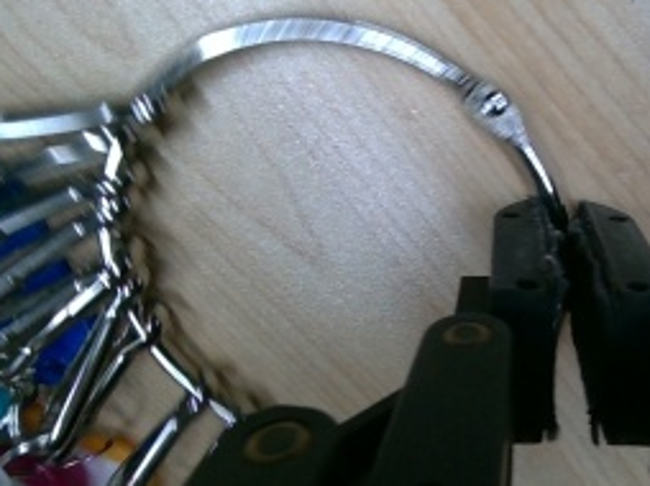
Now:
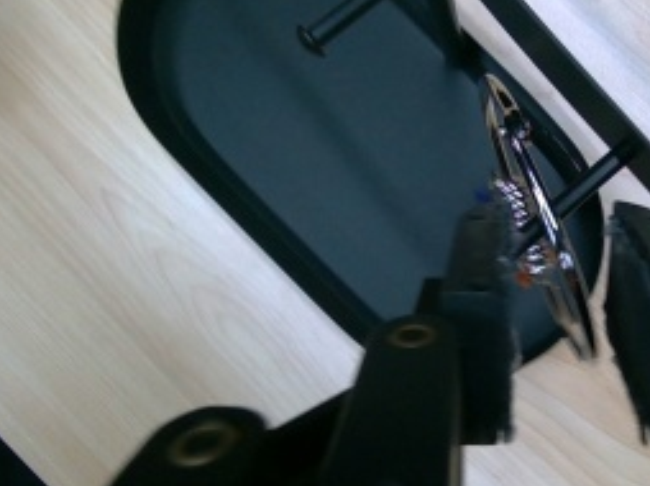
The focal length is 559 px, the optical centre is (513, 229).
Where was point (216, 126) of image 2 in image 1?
out of view
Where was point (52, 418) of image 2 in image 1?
out of view
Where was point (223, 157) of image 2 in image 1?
out of view
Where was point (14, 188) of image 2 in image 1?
out of view
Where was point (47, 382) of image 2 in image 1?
out of view
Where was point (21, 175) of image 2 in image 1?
out of view
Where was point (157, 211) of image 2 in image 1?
out of view
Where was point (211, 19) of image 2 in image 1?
out of view
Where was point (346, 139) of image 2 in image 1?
out of view
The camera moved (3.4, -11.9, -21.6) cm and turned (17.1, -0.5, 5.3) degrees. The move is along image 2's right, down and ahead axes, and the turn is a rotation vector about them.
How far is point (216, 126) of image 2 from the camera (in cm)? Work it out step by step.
Same point in image 1: out of view, so can't triangulate
Depth by eye ~ 31.5 cm
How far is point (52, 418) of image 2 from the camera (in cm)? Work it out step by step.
Same point in image 1: out of view, so can't triangulate
Depth by eye ~ 31.7 cm
